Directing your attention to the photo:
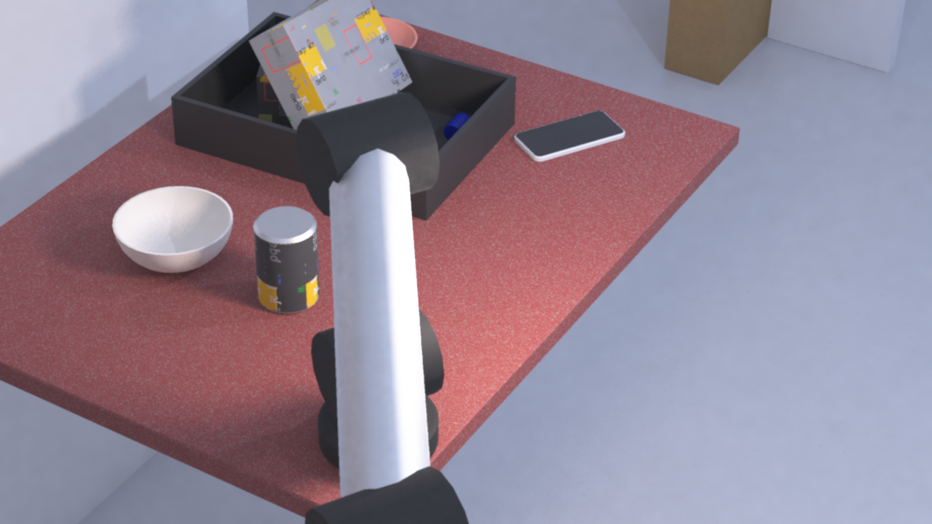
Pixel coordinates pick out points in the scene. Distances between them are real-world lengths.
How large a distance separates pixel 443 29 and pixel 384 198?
2613 millimetres

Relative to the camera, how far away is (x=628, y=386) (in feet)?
11.072

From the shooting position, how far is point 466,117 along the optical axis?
2.589 meters

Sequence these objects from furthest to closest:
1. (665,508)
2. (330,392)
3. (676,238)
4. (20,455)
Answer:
(676,238) > (665,508) > (20,455) > (330,392)

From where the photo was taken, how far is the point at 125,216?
7.787ft

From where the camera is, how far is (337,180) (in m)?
1.839

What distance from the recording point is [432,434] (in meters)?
2.069

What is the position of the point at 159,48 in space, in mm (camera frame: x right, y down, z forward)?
(-456, -318, 2862)

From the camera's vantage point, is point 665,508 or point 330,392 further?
point 665,508

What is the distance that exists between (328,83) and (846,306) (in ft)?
4.696

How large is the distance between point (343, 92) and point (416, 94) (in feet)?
0.614

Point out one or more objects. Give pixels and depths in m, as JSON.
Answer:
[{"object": "can", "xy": [287, 260], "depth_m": 2.235}, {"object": "box", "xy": [330, 58], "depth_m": 2.508}]

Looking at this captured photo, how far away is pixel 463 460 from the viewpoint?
321.6 cm

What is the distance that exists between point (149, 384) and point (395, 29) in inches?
32.70

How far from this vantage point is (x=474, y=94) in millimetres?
2626

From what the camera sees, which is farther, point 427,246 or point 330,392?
point 427,246

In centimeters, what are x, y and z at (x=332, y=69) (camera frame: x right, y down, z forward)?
(-17.4, -25.1, 250.5)

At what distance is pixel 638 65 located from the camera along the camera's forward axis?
426.4cm
